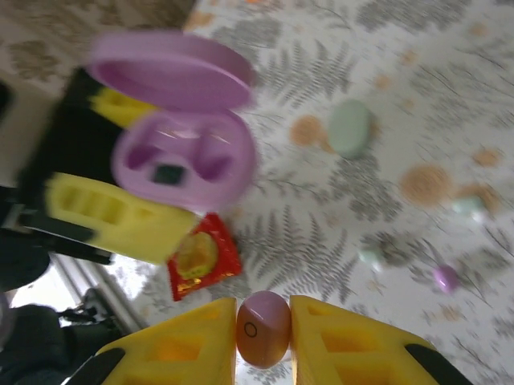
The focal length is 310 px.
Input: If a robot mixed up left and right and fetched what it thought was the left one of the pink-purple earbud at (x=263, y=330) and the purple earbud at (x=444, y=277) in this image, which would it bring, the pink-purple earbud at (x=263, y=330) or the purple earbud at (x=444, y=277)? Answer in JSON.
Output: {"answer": "the purple earbud"}
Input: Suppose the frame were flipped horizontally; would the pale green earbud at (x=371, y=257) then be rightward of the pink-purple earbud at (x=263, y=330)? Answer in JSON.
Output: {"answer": "no"}
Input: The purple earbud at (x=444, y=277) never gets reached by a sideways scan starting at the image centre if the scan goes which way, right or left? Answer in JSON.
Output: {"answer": "left"}
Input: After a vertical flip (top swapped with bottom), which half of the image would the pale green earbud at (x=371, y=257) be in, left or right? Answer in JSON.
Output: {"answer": "right"}
